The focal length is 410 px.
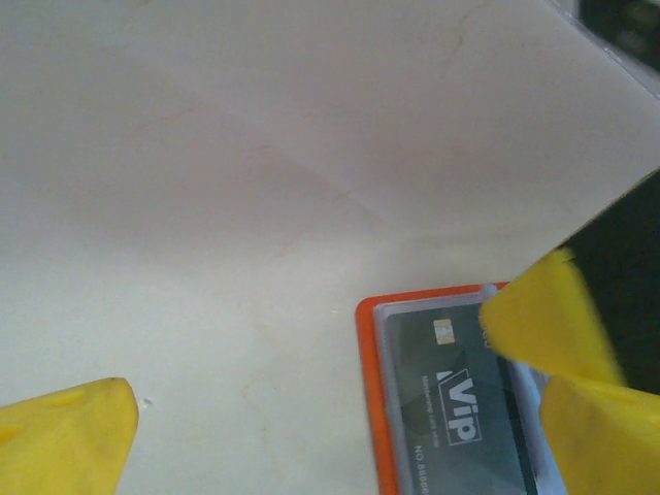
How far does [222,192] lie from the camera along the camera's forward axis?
0.197 meters

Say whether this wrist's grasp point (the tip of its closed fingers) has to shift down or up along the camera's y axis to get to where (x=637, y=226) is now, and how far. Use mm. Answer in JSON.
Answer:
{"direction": "up", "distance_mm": 39}

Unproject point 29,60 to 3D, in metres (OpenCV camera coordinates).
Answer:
(-0.150, -0.093, 0.201)

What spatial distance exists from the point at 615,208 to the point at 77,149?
213mm

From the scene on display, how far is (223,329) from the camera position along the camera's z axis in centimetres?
18.0

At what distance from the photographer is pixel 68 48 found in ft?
0.674

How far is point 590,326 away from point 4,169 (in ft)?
0.764

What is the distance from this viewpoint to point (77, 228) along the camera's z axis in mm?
182

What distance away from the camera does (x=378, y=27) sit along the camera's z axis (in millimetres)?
243

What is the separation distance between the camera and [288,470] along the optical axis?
0.168 m

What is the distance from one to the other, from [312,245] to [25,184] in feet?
0.442

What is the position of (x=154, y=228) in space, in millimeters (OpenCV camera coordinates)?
(-82, -9, 187)

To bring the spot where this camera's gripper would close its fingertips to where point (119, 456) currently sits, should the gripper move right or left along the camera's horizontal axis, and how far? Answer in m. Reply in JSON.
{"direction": "left", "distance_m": 0.048}

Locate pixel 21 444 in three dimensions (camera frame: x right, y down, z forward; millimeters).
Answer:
(-50, 32, 64)

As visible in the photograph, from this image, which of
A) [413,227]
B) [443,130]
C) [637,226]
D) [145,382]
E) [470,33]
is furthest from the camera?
[470,33]

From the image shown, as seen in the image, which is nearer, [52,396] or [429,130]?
[52,396]

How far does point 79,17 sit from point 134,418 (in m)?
0.217

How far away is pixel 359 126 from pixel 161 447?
0.587 feet

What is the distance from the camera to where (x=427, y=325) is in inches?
7.54

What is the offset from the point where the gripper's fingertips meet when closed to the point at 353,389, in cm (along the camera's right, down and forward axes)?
(0.9, 2.9, 8.8)

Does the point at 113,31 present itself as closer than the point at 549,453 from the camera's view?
No

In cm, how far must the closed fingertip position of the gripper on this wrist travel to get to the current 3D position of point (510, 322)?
4.9

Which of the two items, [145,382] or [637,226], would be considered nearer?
[637,226]

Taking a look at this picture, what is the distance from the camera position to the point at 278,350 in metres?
0.181

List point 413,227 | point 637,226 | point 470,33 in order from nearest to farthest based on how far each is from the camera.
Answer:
point 637,226, point 413,227, point 470,33

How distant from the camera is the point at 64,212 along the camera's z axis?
0.183m

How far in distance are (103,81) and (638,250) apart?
23.1 centimetres
